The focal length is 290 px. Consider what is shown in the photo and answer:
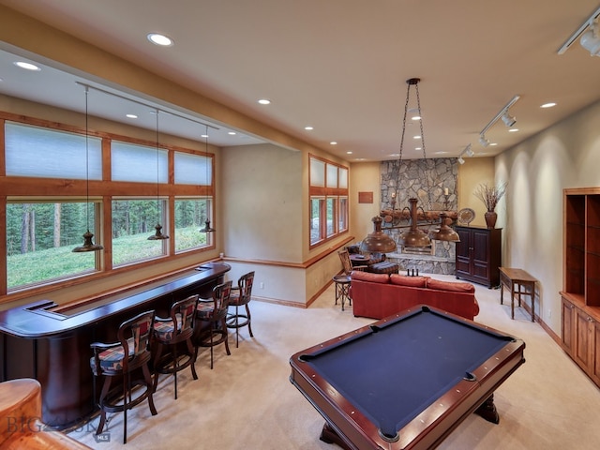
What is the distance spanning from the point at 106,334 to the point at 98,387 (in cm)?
54

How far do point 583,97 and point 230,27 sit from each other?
3925 millimetres

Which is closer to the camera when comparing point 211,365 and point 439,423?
point 439,423

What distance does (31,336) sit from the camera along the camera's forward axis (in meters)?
2.58

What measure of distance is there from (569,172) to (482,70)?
2.62 meters

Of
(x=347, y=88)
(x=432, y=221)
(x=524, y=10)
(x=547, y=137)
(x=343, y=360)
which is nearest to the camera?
(x=524, y=10)

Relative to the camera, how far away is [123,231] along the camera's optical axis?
456cm

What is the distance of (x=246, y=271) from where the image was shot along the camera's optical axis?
6.39 metres

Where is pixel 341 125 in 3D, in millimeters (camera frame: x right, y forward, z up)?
(659, 4637, 1577)

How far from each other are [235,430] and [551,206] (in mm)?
5324

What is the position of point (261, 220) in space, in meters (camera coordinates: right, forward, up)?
(-0.83, 6.29, 0.09)

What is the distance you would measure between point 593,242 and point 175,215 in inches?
246

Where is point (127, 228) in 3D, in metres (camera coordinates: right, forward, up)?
(-2.72, 4.62, -0.05)

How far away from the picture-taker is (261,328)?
4977 mm

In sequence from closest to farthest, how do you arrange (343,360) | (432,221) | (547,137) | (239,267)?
1. (343,360)
2. (547,137)
3. (239,267)
4. (432,221)

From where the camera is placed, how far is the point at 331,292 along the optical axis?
6.98 metres

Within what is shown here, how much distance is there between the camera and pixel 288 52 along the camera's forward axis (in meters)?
2.29

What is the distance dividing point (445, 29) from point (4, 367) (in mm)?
4911

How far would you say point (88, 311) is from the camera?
10.4 ft

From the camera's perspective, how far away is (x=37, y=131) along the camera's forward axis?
3.51m

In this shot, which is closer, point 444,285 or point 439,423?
point 439,423

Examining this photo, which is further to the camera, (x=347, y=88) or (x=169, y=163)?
(x=169, y=163)

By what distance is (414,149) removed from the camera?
23.5 ft
